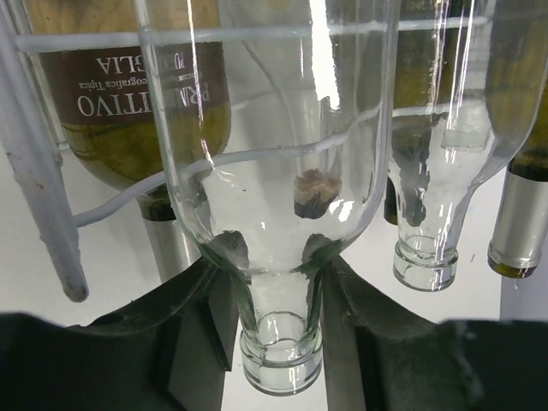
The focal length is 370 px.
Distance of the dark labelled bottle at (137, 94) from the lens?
5.4 inches
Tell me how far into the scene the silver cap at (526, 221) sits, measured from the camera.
8.1 inches
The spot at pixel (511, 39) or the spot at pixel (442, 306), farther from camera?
the spot at pixel (442, 306)
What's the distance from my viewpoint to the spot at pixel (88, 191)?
8.6 inches
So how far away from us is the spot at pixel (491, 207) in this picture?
18.5 inches
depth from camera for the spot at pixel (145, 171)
6.3 inches
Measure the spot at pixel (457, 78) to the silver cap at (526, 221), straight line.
4.9 inches
